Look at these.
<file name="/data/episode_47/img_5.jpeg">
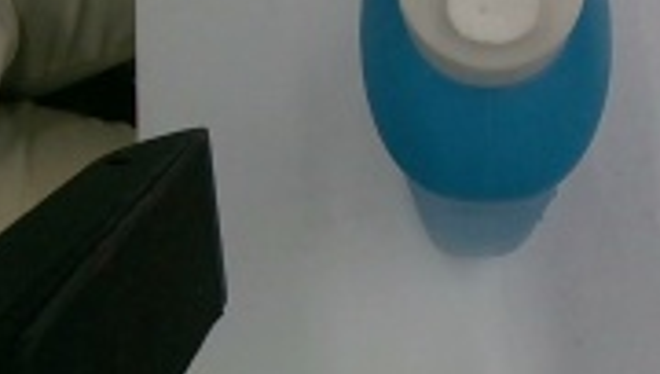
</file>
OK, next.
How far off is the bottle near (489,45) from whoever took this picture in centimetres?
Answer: About 13 cm
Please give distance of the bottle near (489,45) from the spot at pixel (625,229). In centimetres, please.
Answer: About 20 cm
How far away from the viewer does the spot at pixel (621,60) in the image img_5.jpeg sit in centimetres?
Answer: About 32 cm
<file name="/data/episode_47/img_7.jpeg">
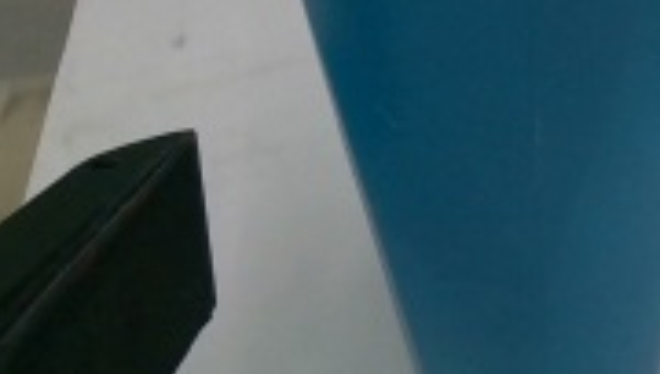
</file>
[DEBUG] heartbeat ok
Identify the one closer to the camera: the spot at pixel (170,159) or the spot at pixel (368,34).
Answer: The spot at pixel (368,34)
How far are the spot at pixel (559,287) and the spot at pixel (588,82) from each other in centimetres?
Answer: About 3 cm
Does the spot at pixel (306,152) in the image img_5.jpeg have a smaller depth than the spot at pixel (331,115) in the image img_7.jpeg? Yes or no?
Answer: No
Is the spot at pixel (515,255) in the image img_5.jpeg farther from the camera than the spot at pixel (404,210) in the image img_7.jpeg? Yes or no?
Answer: Yes
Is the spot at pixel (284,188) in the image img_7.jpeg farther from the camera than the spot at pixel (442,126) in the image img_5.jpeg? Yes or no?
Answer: Yes
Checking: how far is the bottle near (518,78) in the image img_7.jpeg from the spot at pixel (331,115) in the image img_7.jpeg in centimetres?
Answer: About 19 cm
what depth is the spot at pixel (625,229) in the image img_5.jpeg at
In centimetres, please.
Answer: About 31 cm
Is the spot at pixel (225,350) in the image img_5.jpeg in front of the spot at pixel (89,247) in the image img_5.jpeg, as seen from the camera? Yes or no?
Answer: No
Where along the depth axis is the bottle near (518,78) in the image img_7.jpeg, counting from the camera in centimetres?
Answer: About 7 cm
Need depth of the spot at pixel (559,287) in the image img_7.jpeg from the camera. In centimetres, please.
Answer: About 9 cm
